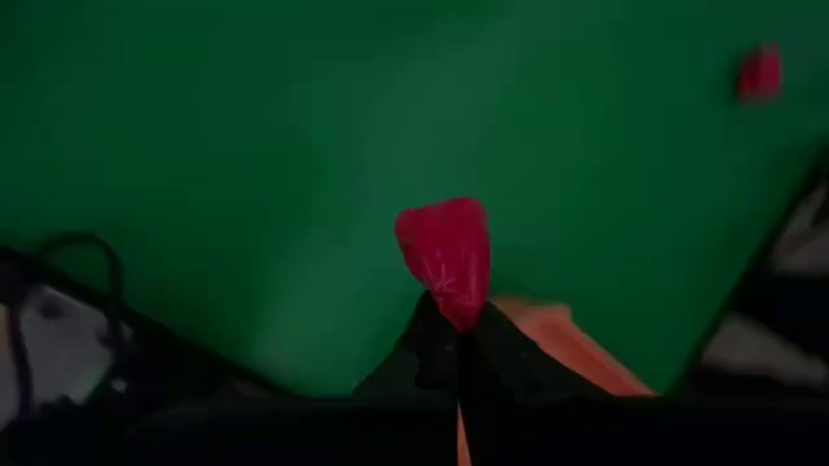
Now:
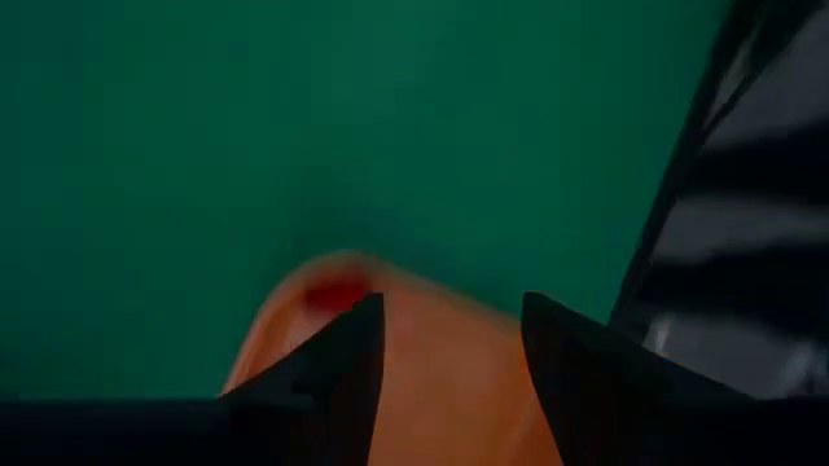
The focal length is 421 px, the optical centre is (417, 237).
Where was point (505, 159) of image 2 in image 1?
[621, 261]
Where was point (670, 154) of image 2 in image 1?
[729, 280]
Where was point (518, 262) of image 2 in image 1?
[611, 338]
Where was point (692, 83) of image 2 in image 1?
[754, 232]
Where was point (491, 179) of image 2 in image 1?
[608, 273]
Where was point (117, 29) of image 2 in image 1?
[410, 123]
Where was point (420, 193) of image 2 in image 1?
[561, 273]
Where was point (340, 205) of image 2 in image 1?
[508, 270]
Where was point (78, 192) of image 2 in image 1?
[350, 225]
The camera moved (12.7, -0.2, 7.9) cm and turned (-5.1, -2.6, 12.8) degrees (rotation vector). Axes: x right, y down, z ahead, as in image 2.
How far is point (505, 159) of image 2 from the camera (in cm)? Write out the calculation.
Match in image 1: (621, 261)
Lens distortion: small
With the camera's turn undone = (621, 261) rotated by (5.1, 2.6, -12.8) degrees = (642, 175)
Shift in x = 642 - 505 = 137 px
Pixels from centre = 642 - 417 = 225 px
Depth = (focal length × move right - pixels from centre × move ahead) / shift = (421 × 12.7 - 225 × 7.9) / 137 = (5346.7 - 1777.5) / 137 = 3569.2 / 137 = 26.1 cm
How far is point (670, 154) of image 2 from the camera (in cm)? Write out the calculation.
Match in image 1: (729, 280)
Lens distortion: small
With the camera's turn undone = (729, 280) rotated by (5.1, 2.6, -12.8) degrees = (758, 169)
Shift in x = 758 - 670 = 88 px
Pixels from centre = 758 - 417 = 341 px
Depth = (focal length × move right - pixels from centre × move ahead) / shift = (421 × 12.7 - 341 × 7.9) / 88 = (5346.7 - 2693.9) / 88 = 2652.8 / 88 = 30.1 cm
